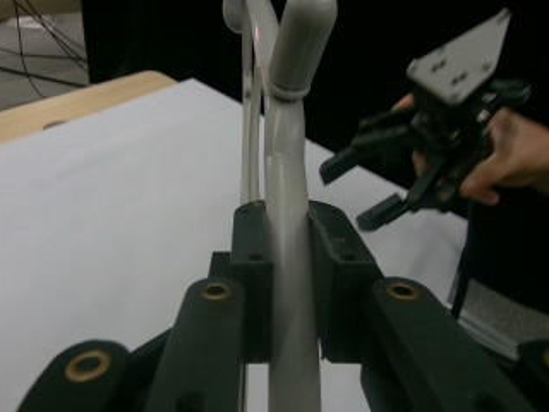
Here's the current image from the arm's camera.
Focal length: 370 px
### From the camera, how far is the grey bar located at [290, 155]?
Its depth is about 0.125 m.

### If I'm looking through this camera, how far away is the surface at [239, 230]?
Maybe 0.092 m.

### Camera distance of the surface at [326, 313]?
Estimated at 0.080 m.

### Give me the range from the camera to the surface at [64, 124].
Its depth is about 0.468 m.

